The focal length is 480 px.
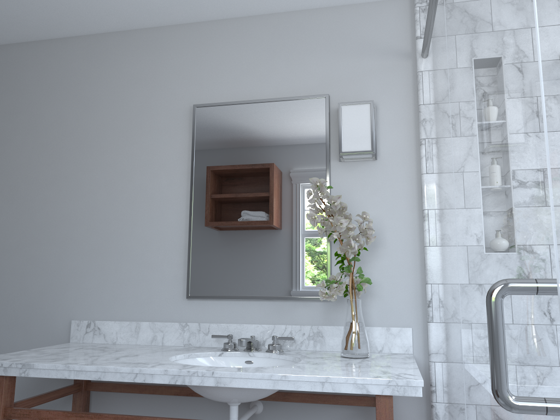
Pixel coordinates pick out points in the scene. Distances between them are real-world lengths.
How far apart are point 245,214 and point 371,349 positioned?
840 millimetres

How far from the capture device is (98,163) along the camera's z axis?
257cm

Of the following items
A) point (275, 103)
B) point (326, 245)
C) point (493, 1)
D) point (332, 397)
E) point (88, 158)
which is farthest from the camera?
point (493, 1)

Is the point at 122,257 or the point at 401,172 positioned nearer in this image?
the point at 401,172

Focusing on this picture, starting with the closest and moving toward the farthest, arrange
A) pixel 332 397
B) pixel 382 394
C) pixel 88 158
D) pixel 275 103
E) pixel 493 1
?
pixel 382 394, pixel 332 397, pixel 275 103, pixel 88 158, pixel 493 1

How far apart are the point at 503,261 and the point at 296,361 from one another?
117 centimetres

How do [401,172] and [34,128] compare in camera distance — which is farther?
[34,128]

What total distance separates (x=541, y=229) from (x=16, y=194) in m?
2.79

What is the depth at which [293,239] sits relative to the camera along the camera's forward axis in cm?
226

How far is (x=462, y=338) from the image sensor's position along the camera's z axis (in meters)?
2.38

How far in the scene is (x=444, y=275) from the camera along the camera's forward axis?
282 centimetres

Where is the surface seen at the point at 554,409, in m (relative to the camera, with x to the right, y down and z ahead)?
(0.85, 0.62, 1.50)

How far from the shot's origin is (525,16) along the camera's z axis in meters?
3.04

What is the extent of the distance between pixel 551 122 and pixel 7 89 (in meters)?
3.14

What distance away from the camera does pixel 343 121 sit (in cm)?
223

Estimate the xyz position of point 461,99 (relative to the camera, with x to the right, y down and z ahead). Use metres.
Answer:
(1.11, -0.68, 2.98)

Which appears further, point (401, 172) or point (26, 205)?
point (26, 205)

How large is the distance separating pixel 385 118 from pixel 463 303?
3.32 feet

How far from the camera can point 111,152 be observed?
2.57 meters

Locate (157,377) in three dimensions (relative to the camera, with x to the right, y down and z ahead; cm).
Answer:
(-42, 57, 166)

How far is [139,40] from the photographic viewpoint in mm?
2639

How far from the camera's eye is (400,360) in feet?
6.24

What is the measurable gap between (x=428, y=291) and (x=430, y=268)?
0.10 metres
